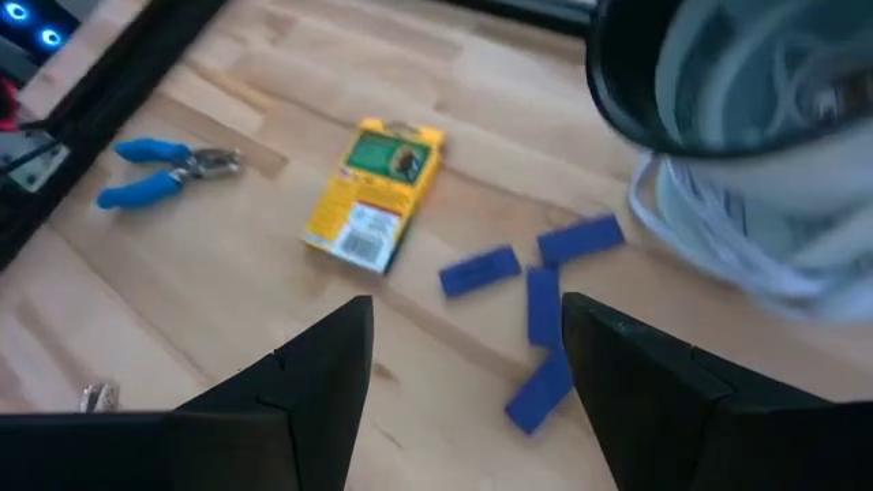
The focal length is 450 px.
**does the gripper need to shift right to line up with the pliers @ (210, 162)
Options: No | Yes**
No

**what's the forward distance to the pliers @ (210, 162) from the fingertips along the approach axis
Options: 12.7cm | 134.5cm | 27.9cm | 61.3cm**
27.9cm

